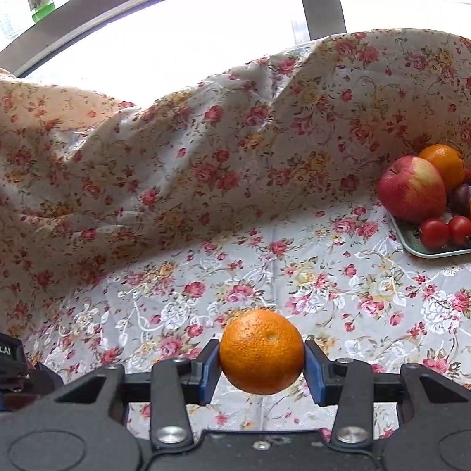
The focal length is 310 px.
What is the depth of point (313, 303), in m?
0.29
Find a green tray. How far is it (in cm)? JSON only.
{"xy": [462, 250], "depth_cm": 27.1}
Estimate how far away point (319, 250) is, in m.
0.34
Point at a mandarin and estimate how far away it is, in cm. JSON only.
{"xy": [262, 351], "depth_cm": 11.5}
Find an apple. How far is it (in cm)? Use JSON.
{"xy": [412, 194], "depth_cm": 28.0}
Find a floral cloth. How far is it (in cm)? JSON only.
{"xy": [214, 207], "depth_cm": 39.4}
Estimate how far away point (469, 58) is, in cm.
28.6
